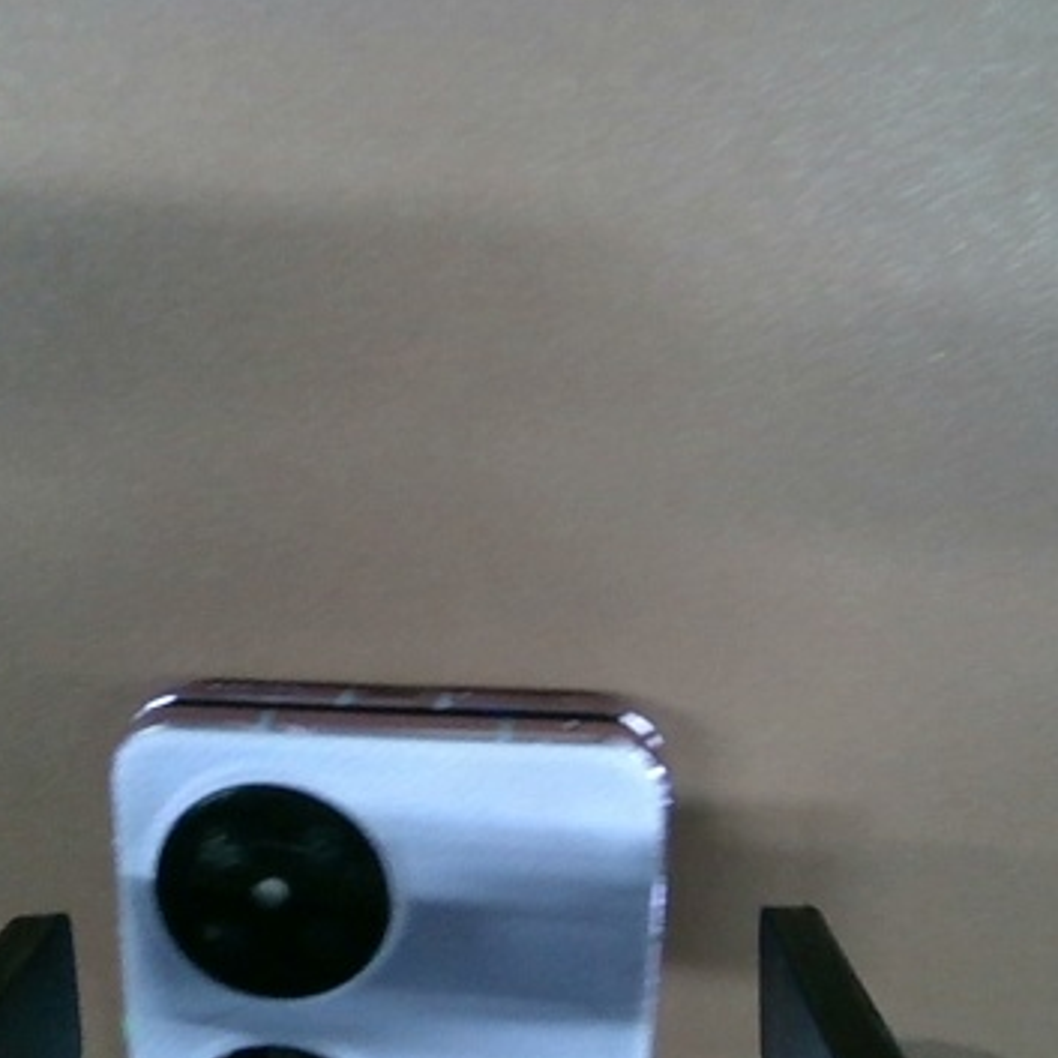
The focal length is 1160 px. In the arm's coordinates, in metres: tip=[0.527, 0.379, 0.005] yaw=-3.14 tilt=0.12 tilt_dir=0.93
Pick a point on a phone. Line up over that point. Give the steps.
Phone: pixel (391, 891)
Spot straight below the gripper: (419, 930)
Gap right in the image ≈ -0.002 m
Gap up in the image ≈ 0.013 m
Image right, in the arm's axes = (cos(yaw), sin(yaw)) = (cos(-3.14), sin(-3.14)) = (-1.000, -0.002)
Image up, in the arm's axes = (-sin(yaw), cos(yaw)) = (0.002, -1.000)
Move = gap right × image right + gap up × image up = -0.002 × (-1.000, -0.002) + 0.013 × (0.002, -1.000) = (0.002, -0.013) m
New position = tip + move = (0.527, 0.379) + (0.002, -0.013) = (0.529, 0.366) m
Distance to move = √(0.002² + (-0.013)²) = 0.013 m
Lined up to begin with (within 0.02 m)? 0.013 < 0.02, so yes
